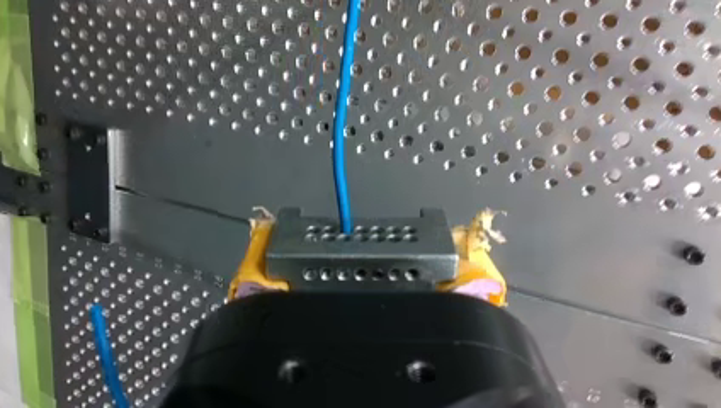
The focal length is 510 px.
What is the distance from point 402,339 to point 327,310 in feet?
0.046

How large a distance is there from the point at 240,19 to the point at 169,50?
2.71 inches

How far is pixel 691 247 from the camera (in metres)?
0.274

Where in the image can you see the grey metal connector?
(357, 255)

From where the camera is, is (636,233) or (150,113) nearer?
(636,233)

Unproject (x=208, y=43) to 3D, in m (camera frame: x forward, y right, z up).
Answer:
(0.369, -0.111, 0.126)

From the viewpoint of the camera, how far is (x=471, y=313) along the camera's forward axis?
8.6 cm

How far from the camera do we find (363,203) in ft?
1.135

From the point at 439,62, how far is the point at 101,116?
286mm

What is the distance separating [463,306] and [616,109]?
0.235 m

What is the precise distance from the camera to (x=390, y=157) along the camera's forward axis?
0.334 m

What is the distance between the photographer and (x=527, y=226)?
12.06 inches

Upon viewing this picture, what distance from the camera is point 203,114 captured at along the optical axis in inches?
15.08

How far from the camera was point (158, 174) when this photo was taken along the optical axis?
1.354 ft

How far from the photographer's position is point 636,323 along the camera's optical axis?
294 mm

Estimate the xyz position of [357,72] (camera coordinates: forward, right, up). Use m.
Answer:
(0.334, -0.003, 0.095)

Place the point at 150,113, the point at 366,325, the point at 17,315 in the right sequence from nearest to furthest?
the point at 366,325 → the point at 150,113 → the point at 17,315

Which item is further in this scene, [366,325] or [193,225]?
[193,225]
